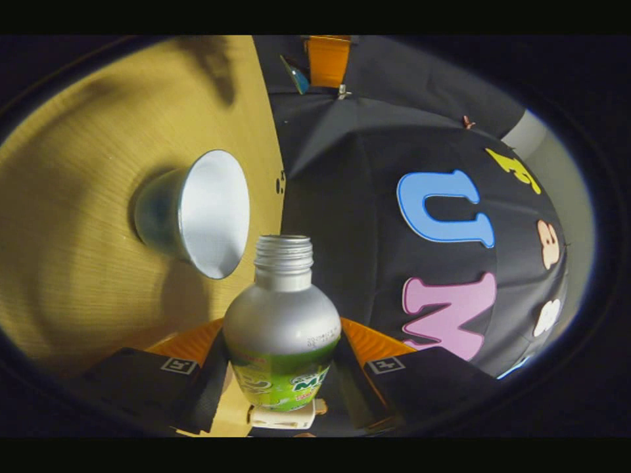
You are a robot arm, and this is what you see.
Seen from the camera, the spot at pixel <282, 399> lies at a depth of 3.6 inches.
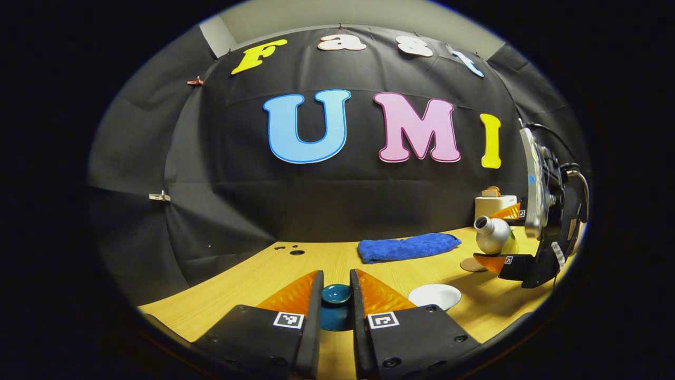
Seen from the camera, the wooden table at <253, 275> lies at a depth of 13.9 inches.
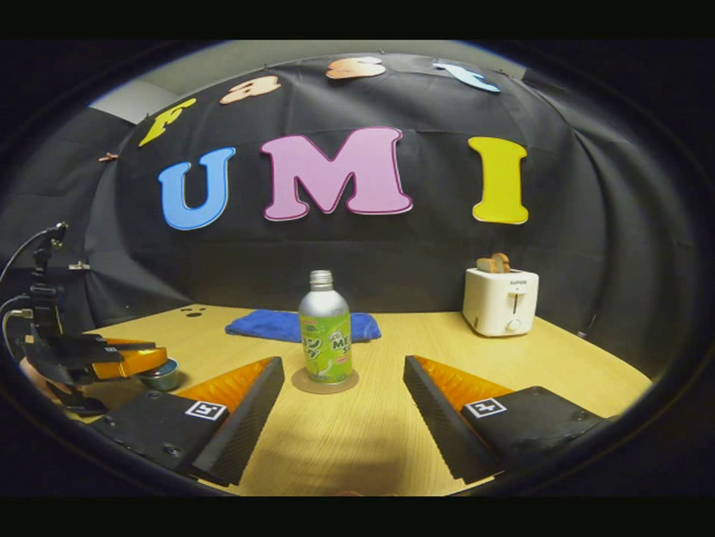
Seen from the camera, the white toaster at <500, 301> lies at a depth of 16.0 inches.
